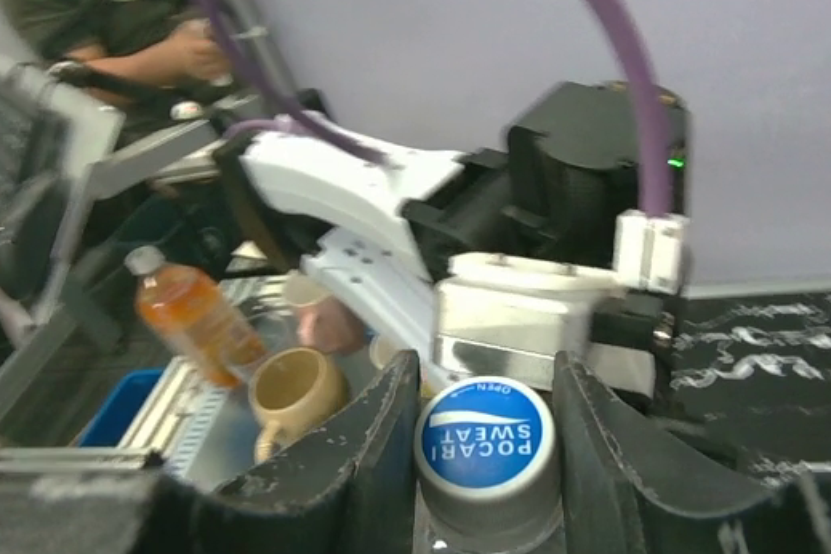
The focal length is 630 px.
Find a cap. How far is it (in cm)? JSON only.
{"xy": [485, 450], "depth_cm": 12.0}
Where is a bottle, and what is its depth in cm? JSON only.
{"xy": [180, 301], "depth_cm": 72.2}
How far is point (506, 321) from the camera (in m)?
0.159
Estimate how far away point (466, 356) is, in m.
0.164
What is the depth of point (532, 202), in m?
0.260
